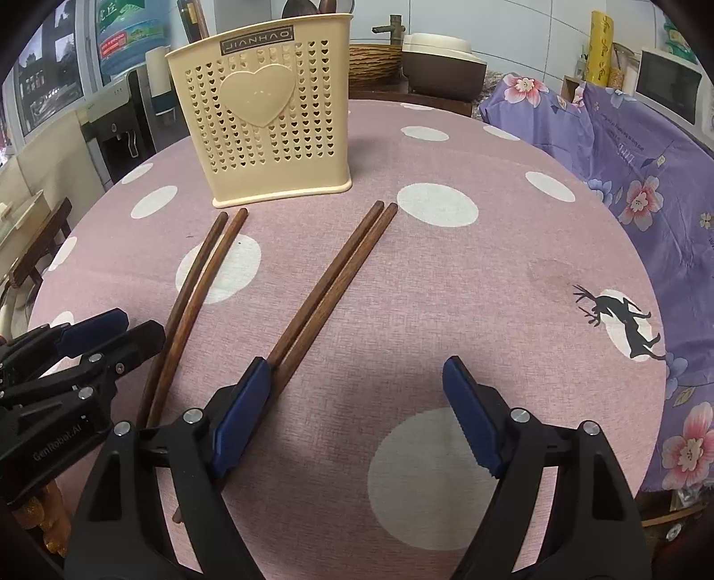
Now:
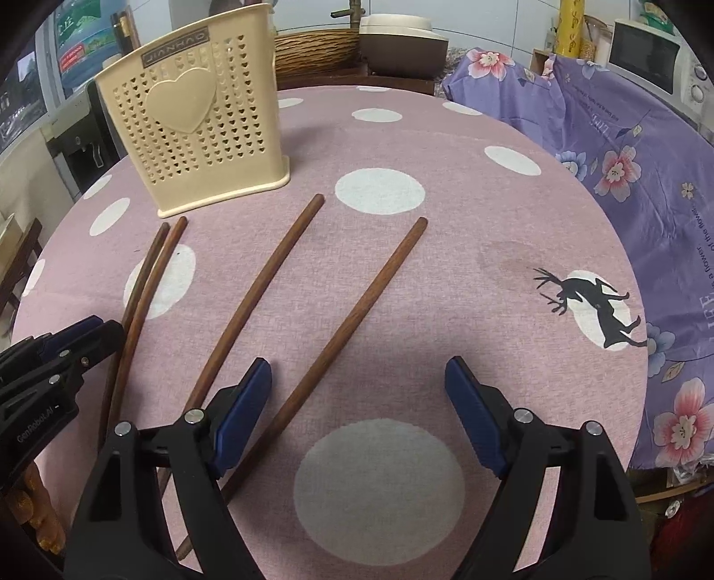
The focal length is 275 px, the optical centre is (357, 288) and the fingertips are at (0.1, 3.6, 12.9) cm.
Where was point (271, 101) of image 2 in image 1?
[344, 108]
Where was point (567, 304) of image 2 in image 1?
[600, 318]
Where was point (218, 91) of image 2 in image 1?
[296, 90]
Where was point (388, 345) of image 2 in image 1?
[457, 342]
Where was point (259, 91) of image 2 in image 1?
[336, 97]
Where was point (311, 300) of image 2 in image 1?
[385, 298]
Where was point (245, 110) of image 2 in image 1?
[320, 113]
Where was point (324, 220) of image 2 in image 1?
[391, 227]
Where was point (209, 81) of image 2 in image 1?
[288, 79]
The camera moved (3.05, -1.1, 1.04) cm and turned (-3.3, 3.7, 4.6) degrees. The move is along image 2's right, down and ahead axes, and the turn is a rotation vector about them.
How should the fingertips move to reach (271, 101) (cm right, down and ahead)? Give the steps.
Same point in image 1: (344, 108)
Lens distortion: too large to triangulate
Depth: about 15.8 cm
Right of the camera: about -6.2 cm
Down from the camera: about -13.4 cm
From the fingertips = (right, down, depth) - fingertips = (-6.2, -13.4, 15.8) - (0.1, 3.6, 12.9) = (-6.3, -17.0, 2.9) cm
Between the fingers? no
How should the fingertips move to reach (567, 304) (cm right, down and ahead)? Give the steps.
Same point in image 1: (600, 318)
Lens distortion: significant, but it mostly cancels in the depth
With the camera's turn undone = (600, 318) rotated by (3.3, -3.7, -4.6) degrees = (570, 283)
Disparity in y = 283 - 304 = -21 px
Pixels from centre = 283 - 288 = -5 px
Depth = (focal length * move down - pixels from centre * move ahead) / disparity = (275 * (-1.1) - (-5) * 1.04) / (-21) = (-302.5 - (-5.2)) / (-21) = -297.3 / (-21) = 14.2 cm
Right of the camera: about 13.9 cm
Down from the camera: about 1.1 cm
From the fingertips = (right, down, depth) - fingertips = (13.9, 1.1, 14.2) - (0.1, 3.6, 12.9) = (13.8, -2.5, 1.3) cm
Between the fingers? no
